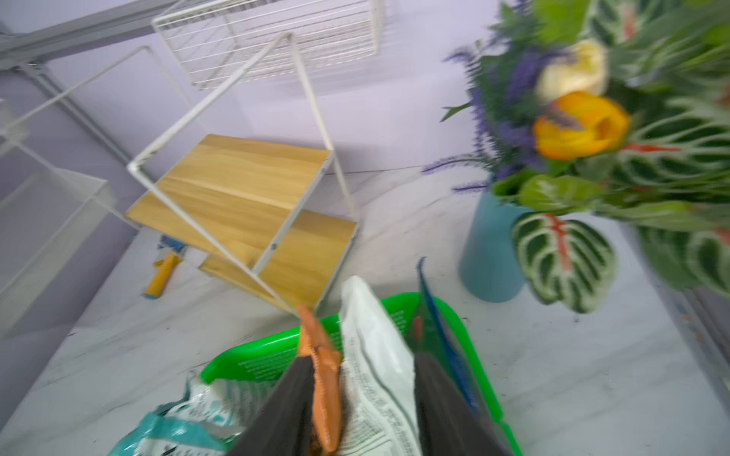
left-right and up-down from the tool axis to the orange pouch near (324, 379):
Left by 3.9 cm; down by 16.8 cm.
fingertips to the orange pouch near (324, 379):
20.3 cm.
